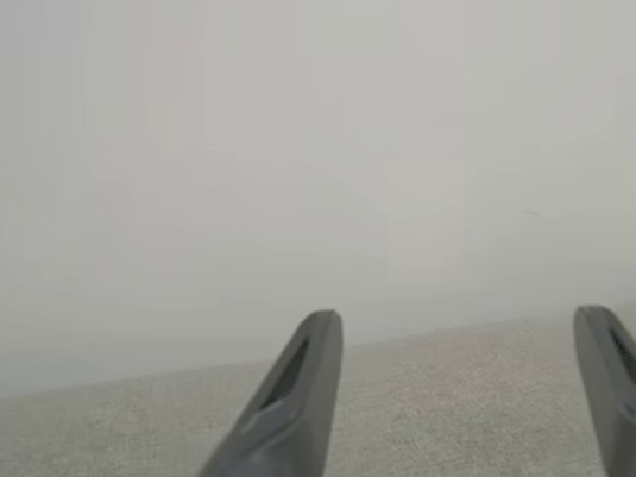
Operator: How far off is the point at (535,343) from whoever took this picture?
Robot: Looks like 32.2 cm.
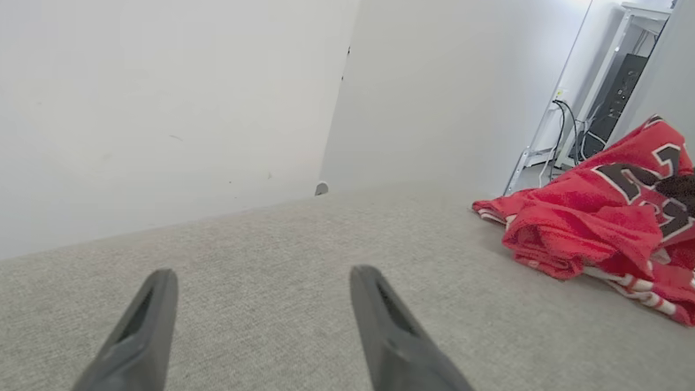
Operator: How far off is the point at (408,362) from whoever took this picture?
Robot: Looks like 7.0 cm.
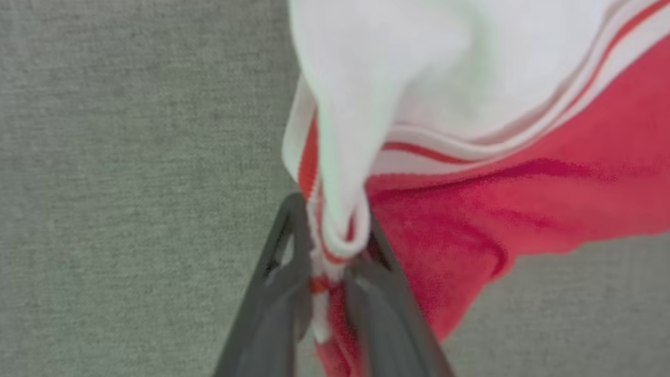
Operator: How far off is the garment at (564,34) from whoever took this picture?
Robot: Looks like 10.0 cm.
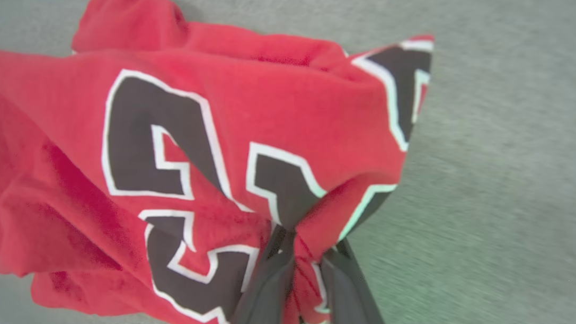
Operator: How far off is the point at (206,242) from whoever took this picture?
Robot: Looks like 9.3 cm.
